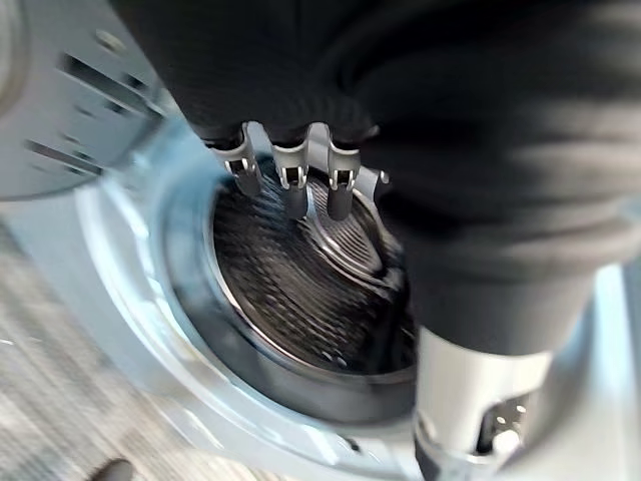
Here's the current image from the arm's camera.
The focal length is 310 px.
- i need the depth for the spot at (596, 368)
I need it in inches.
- 7.2 in.
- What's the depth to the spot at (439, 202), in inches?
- 2.4 in.
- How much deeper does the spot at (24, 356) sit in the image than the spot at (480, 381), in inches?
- 15.1 in.
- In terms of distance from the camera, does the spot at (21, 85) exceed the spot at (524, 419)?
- Yep.
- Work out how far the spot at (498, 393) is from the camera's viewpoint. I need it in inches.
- 3.2 in.
